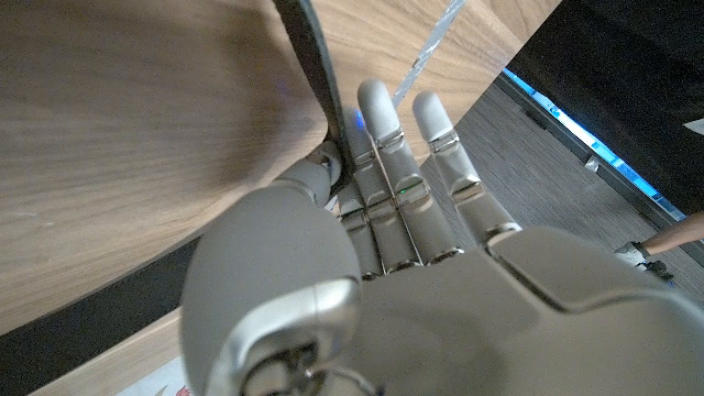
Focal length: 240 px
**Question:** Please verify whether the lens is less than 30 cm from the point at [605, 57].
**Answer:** No.

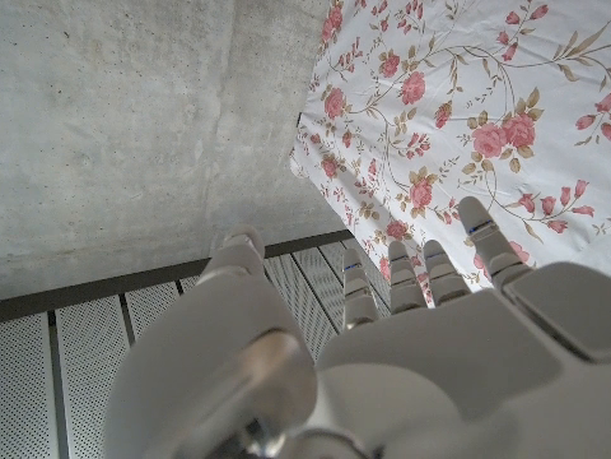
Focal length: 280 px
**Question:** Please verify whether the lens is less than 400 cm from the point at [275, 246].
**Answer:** Yes.

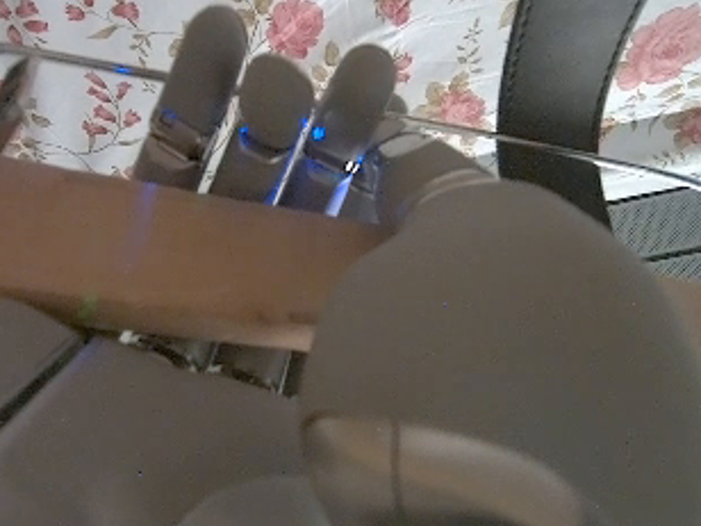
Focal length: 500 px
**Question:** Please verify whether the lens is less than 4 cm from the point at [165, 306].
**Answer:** No.

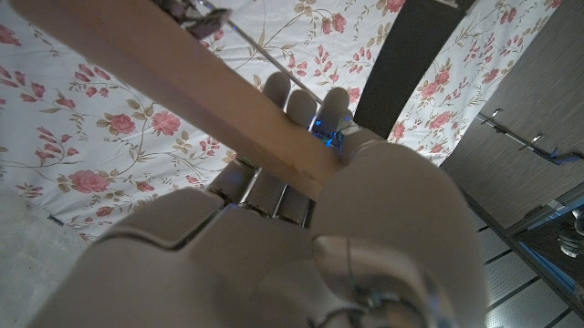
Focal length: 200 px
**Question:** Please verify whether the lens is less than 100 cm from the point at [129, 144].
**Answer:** Yes.

